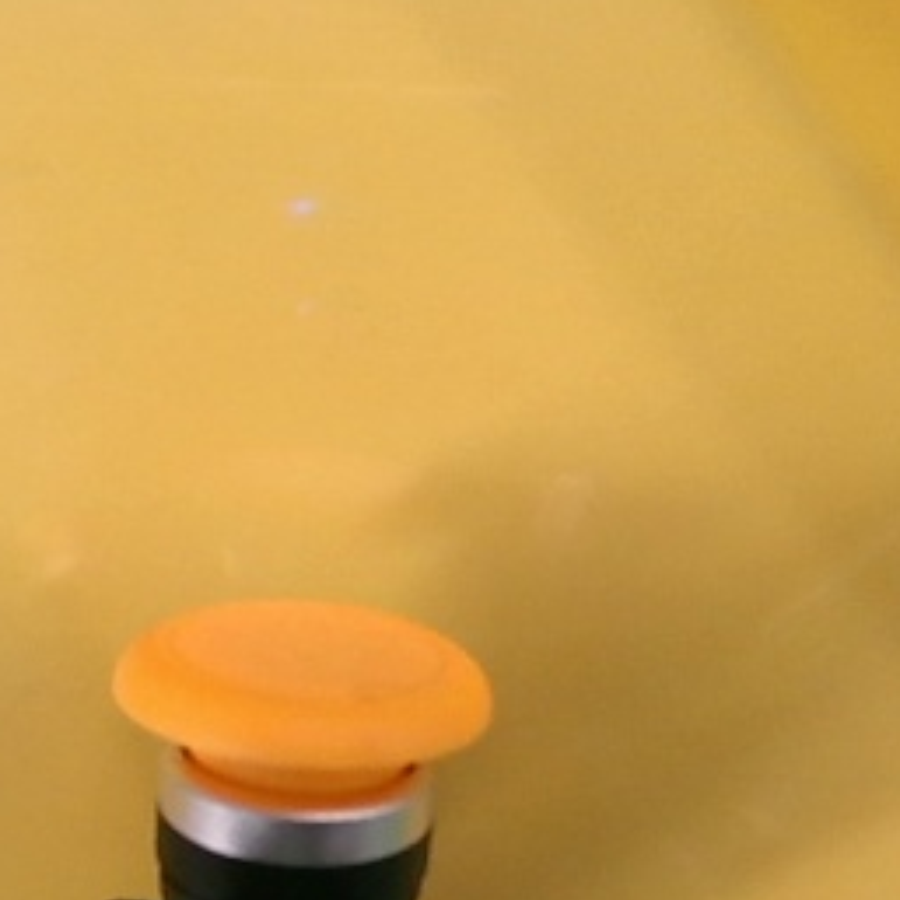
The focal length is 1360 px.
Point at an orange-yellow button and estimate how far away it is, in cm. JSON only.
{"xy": [292, 695], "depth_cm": 13.8}
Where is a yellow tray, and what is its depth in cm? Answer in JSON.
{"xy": [642, 229], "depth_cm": 17.1}
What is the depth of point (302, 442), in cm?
17.9
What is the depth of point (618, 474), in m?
0.181
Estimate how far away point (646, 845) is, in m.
0.197
